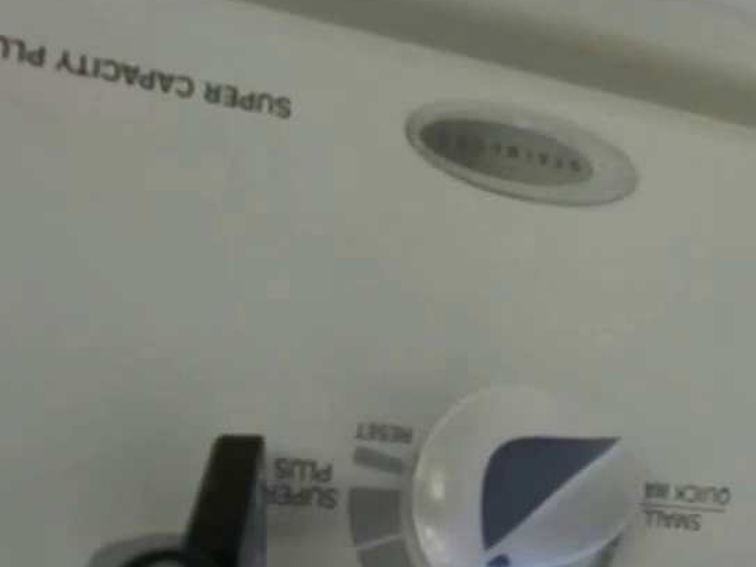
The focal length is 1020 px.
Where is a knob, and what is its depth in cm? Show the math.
Position in the image: (522, 502)
Edges: (441, 418), (587, 564)
Span in pixels = sqrt((587 - 441)^2 + (564 - 418)^2) = 206 px
Actual span: about 3.5 cm
Distance = focal length * actual span / span in pixels = 1020 * 3.5 / 206 = 17.3 cm
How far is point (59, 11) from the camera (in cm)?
16.4
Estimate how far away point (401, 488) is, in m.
0.175
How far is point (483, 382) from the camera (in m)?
0.182
